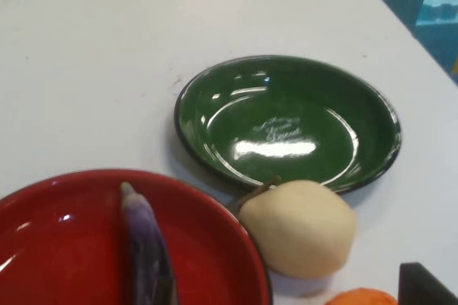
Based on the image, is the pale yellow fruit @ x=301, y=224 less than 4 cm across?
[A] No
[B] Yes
A

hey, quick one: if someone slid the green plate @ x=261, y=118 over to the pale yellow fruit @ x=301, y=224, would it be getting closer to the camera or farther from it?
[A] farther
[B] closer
B

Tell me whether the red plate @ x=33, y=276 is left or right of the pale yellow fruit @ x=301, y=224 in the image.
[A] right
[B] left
B

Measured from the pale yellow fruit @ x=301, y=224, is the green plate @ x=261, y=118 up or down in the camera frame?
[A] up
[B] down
A

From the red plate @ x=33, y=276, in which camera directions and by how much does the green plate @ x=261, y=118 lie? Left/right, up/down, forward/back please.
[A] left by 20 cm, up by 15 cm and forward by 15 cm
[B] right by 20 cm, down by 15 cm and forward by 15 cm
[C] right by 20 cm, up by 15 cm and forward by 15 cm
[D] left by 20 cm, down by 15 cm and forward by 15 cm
C

